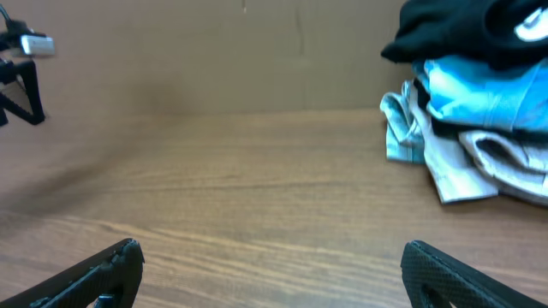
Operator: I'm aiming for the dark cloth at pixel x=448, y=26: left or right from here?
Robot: right
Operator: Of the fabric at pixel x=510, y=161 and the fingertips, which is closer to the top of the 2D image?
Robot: the fabric at pixel x=510, y=161
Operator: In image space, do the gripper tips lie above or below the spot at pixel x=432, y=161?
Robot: below
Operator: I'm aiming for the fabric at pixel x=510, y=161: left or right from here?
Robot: right
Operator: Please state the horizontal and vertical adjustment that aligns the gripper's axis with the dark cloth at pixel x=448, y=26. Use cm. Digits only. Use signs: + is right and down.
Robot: 18.5, -7.2
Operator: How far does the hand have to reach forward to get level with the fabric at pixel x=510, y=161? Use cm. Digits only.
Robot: 17.7
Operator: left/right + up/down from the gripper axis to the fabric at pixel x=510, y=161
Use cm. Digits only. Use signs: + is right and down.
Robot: 23.8, 5.1
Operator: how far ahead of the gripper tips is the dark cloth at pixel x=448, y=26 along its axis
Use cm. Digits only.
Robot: 25.0
